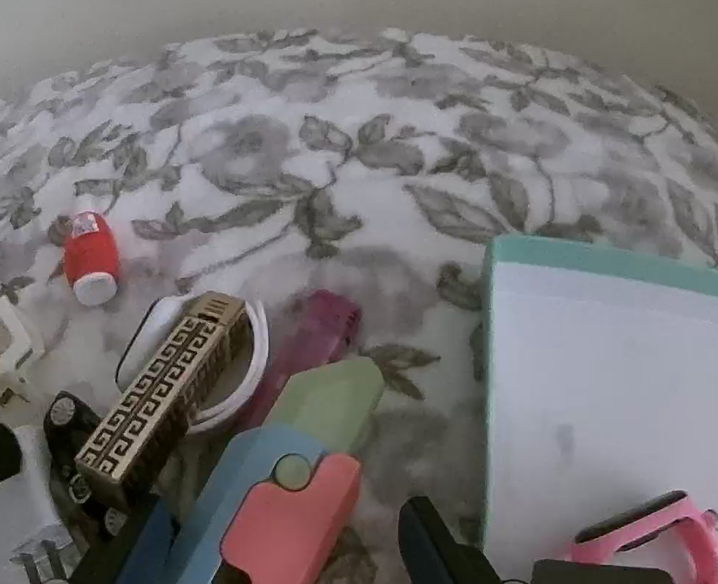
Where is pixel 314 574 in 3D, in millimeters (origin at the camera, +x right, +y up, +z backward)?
(-10, -81, -111)

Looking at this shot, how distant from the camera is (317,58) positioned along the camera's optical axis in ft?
1.049

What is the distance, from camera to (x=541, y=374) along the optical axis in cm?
15.7

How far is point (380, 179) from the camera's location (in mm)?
224

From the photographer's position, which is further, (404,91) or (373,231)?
(404,91)

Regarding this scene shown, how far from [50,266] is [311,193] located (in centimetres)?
14.8

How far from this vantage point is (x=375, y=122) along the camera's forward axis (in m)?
0.256

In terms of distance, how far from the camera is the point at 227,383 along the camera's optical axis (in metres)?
0.145

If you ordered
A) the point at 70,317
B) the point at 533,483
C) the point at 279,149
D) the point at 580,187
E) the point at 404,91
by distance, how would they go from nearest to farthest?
the point at 533,483 < the point at 70,317 < the point at 580,187 < the point at 279,149 < the point at 404,91

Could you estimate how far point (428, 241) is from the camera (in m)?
0.198

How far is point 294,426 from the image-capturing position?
0.129 meters

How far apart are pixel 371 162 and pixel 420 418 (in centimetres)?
13.8

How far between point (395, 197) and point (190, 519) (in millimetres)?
166

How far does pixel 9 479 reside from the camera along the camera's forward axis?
0.114 m

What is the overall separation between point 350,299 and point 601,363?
0.104m

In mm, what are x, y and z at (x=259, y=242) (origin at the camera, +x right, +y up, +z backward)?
(-45, 23, -203)

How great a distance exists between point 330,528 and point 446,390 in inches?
2.58

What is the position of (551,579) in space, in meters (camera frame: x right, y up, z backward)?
(0.050, -0.065, -0.086)

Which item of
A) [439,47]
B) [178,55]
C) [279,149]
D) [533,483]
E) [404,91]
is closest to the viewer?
[533,483]

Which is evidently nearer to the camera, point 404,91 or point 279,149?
point 279,149

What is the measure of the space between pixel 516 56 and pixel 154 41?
1.178 ft

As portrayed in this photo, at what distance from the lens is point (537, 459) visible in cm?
13.8
